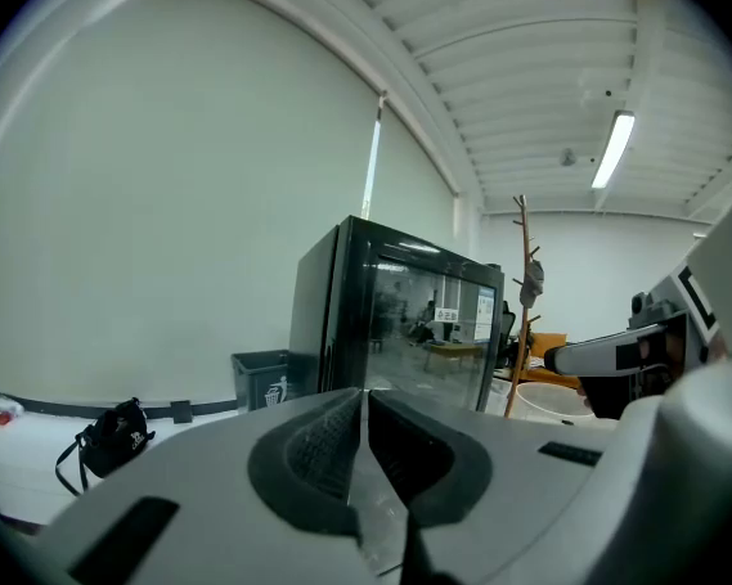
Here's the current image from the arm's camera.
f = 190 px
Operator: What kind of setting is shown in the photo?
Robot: A large indoor room with pale walls
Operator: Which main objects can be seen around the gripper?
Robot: A black glass-fronted cabinet-like box, a dark bin, a black bag, a wooden coat stand and part of a robot arm
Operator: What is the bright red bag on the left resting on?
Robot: The bag is black, and it's on a white surface
Operator: Checking: how far is the coat stand seen at (525, 246) from my camera right now in centimeters?
Robot: 95.8 cm from the camera.
